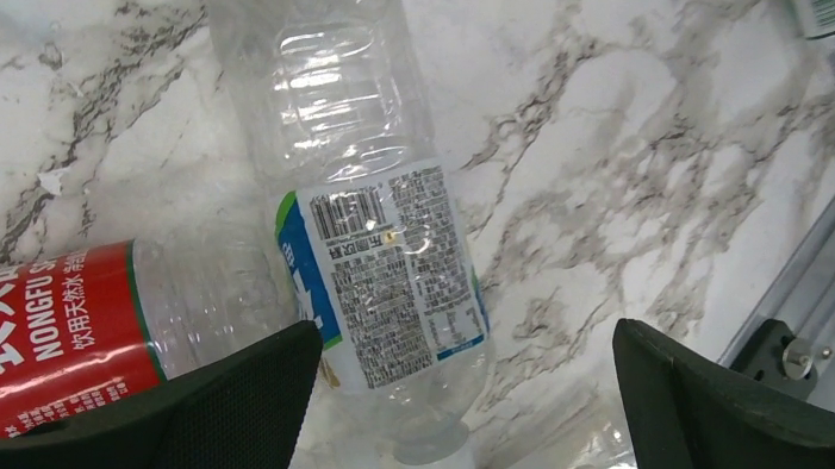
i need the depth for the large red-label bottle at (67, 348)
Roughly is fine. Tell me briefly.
Somewhere near 14 cm.
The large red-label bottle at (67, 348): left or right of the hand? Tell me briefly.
Left.
